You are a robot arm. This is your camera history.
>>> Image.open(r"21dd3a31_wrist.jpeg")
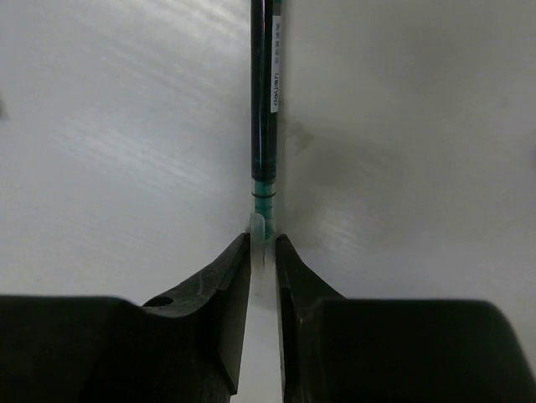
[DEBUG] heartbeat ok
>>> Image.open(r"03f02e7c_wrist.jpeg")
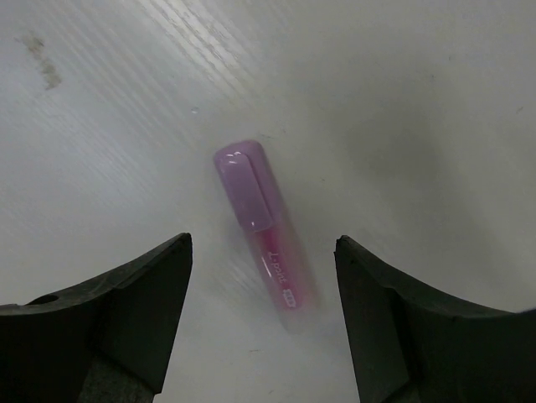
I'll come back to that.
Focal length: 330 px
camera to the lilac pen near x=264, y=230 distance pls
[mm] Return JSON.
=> {"value_mm": 172}
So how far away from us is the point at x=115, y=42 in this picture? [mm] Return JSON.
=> {"value_mm": 156}
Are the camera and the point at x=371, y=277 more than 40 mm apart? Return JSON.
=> {"value": true}
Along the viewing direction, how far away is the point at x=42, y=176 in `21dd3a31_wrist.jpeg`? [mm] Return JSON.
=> {"value_mm": 137}
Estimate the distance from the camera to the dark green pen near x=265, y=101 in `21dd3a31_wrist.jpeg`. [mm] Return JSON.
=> {"value_mm": 111}
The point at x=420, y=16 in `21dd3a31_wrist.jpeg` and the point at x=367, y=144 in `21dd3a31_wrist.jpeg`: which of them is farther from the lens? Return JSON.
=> {"value": "point at x=367, y=144 in `21dd3a31_wrist.jpeg`"}
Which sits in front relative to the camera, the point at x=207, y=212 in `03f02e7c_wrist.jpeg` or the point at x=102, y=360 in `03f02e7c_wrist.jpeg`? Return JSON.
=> {"value": "point at x=102, y=360 in `03f02e7c_wrist.jpeg`"}
